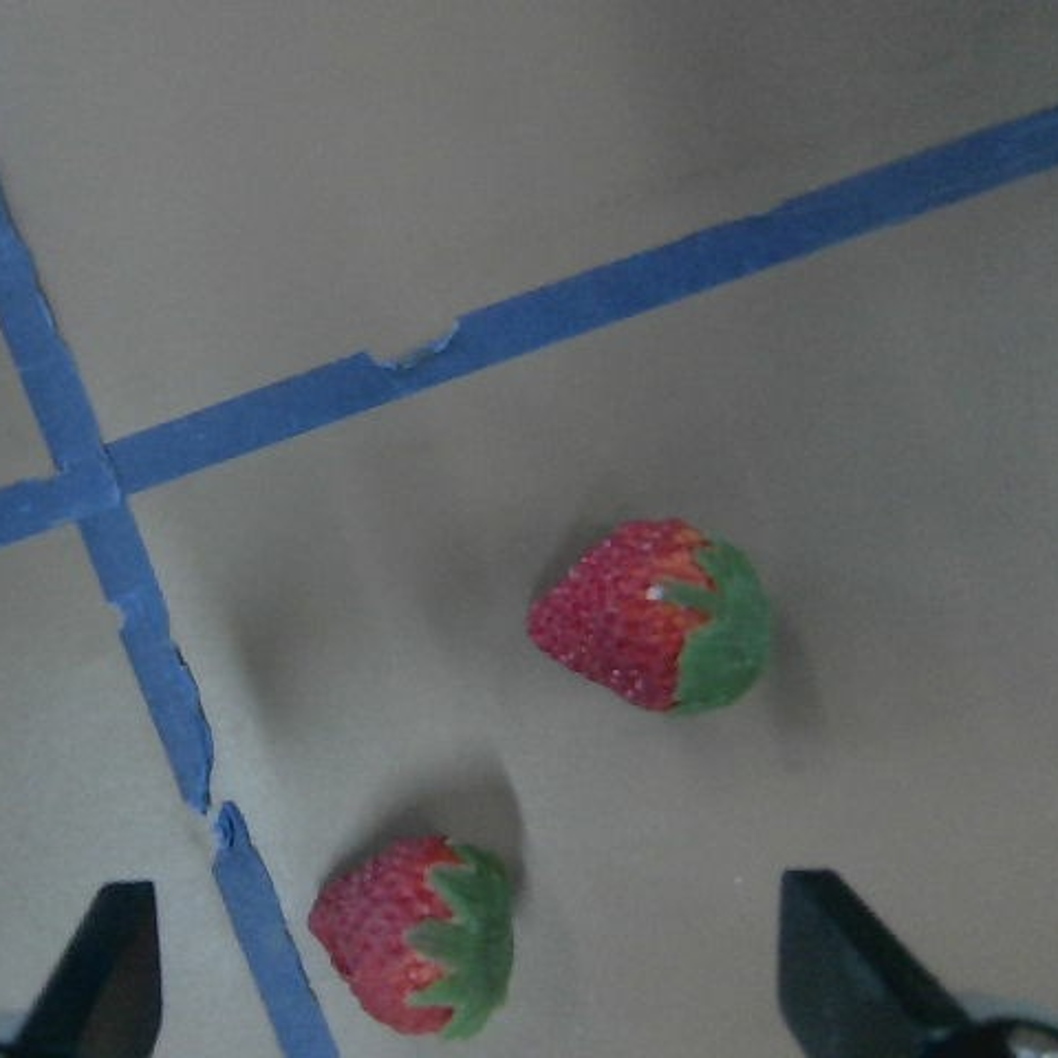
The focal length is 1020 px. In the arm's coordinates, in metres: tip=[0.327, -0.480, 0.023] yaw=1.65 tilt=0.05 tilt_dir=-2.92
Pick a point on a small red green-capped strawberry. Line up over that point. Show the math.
Small red green-capped strawberry: at (413, 926)
Where the gripper would land: (459, 882)
Offset right in the image: about -0.007 m
Offset up in the image: about -0.005 m
Image right, in the arm's axes = (cos(yaw), sin(yaw)) = (cos(1.65), sin(1.65)) = (-0.079, 0.997)
Image up, in the arm's axes = (-sin(yaw), cos(yaw)) = (-0.997, -0.079)
Move = offset right * image right + offset up * image up = -0.007 * (-0.079, 0.997) + (-0.005) * (-0.997, -0.079) = (0.006, -0.007) m
New position = tip + move = (0.327, -0.480) + (0.006, -0.007) = (0.333, -0.487) m
Length of the move = sqrt(0.006^2 + (-0.007)^2) = 0.009 m
Already lined up (within 0.02 m)? 0.009 < 0.02, so yes
